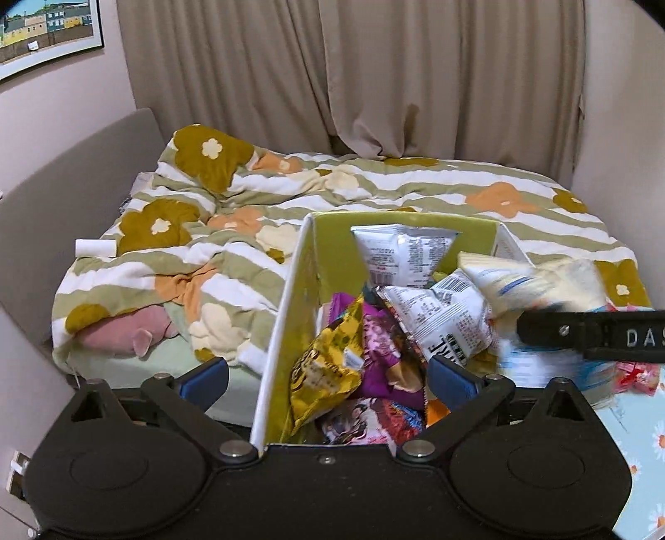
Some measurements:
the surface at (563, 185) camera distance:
119.0cm
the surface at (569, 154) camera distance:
108.4cm
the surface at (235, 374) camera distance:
59.6cm
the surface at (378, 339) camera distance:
28.0cm
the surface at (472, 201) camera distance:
95.6cm
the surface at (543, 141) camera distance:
112.0cm
